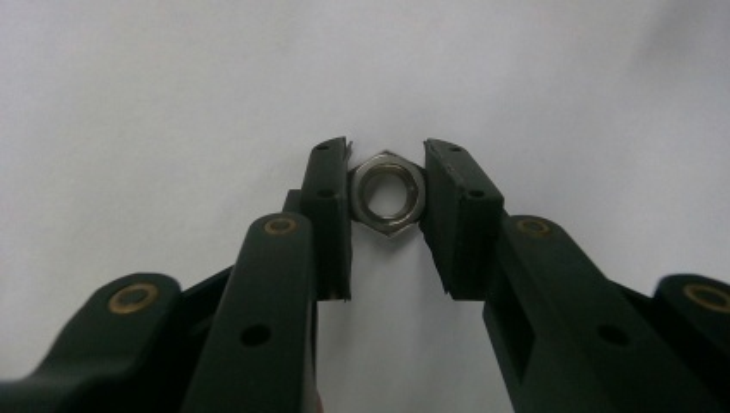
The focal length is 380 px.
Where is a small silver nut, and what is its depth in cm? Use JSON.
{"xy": [386, 164], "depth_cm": 9.5}
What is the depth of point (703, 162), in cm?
11.5
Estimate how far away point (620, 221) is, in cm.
11.4
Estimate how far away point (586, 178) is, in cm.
11.4
